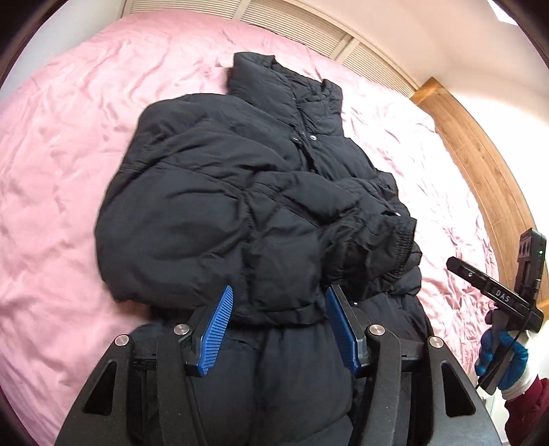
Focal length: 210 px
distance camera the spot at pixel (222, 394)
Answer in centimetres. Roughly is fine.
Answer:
about 13cm
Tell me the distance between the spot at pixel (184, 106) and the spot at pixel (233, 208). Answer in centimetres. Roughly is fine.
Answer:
about 15cm
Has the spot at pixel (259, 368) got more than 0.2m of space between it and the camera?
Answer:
no
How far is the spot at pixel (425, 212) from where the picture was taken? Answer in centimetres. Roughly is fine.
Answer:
about 58cm
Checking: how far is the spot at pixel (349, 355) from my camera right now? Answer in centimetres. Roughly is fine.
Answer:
about 7cm
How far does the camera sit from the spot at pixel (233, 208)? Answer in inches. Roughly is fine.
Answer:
about 7in
